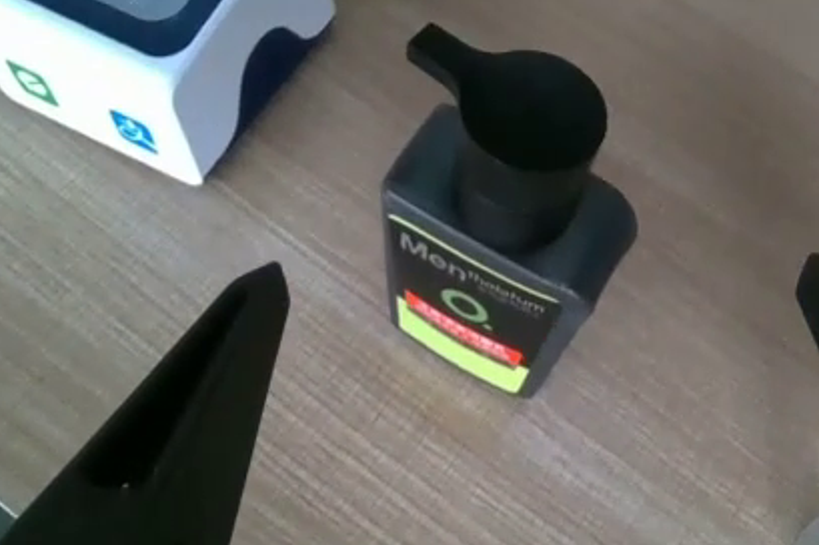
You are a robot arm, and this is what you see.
Prompt: Check whether the width of the black bottle at 511,229 is under 4 cm.
Response: no

Prompt: From where this photo was taken, how far away is the black bottle at 511,229, in cm? Leave out the unit.
Response: 16.6

Prompt: the depth at the label at 479,317, in cm? Leave out the unit.
Response: 20.6

Prompt: The black bottle at 511,229 to the label at 479,317, how far, in cm? Leave out the unit.
Response: 4.6

